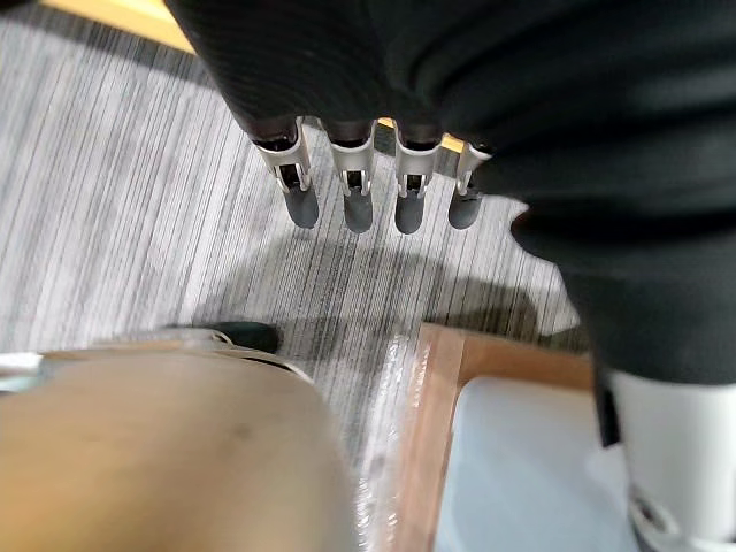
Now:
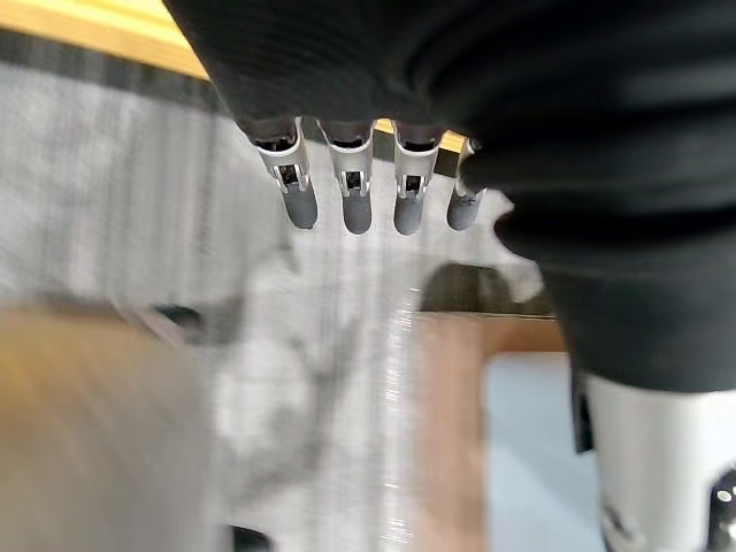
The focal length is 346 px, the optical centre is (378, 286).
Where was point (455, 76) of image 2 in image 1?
on the gripper
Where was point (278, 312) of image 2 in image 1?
[274, 301]
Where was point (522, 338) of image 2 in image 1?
[508, 363]
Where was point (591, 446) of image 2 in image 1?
on the gripper
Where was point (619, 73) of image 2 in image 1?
on the gripper
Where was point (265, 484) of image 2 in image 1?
hidden
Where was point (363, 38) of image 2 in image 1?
on the gripper
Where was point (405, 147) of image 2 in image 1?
on the gripper
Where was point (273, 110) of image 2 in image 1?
on the gripper
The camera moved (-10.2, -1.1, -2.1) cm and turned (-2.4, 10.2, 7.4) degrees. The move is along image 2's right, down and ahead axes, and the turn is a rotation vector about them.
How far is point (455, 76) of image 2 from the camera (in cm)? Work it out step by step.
Same point in image 1: it moves with the camera, so can't triangulate
Depth by eye ~ 5.5 cm
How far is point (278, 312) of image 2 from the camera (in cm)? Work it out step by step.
Same point in image 1: (274, 301)
Lens distortion: small
Corrected for the turn = (274, 301) rotated by (2.4, -10.2, -7.4) degrees = (205, 305)
Parallax in x = 205 - 278 = -73 px
Pixels from centre = 205 - 378 = -173 px
Depth = (focal length * move right - pixels from centre * move ahead) / parallax = (346 * (-10.2) - (-173) * (-2.1)) / (-73) = (-3529.2 - 363.3) / (-73) = -3892.5 / (-73) = 53.3 cm
